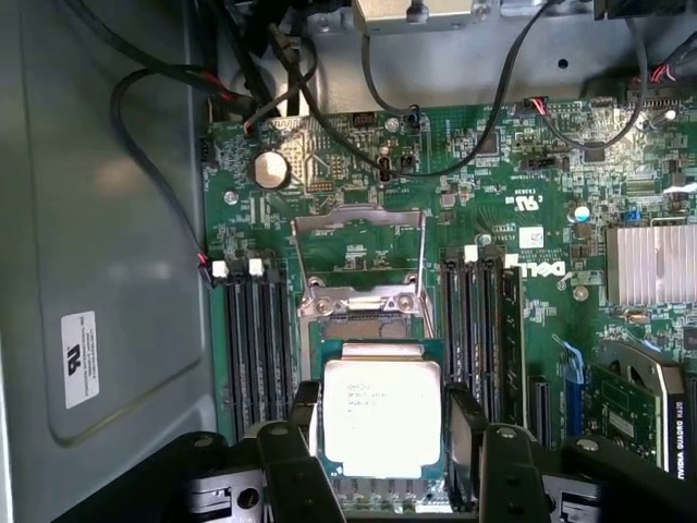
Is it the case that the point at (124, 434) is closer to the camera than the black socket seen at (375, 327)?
yep

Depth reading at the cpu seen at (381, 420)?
Its depth is about 141 mm.

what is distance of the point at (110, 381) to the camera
The depth is 160 mm.

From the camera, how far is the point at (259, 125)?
Close to 244 mm.

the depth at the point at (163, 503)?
Somewhere near 78 mm.

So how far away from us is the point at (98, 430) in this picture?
About 152 mm from the camera.

